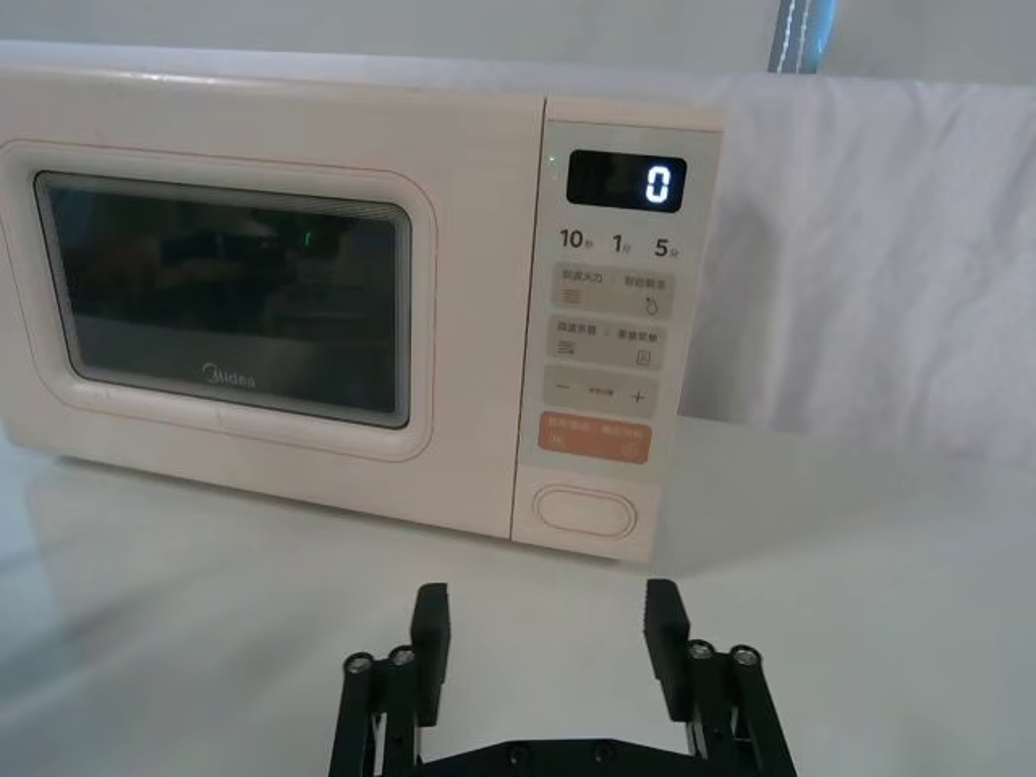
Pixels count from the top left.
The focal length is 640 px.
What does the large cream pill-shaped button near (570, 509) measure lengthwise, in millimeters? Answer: 58 mm
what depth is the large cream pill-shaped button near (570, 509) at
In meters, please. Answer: 0.360 m
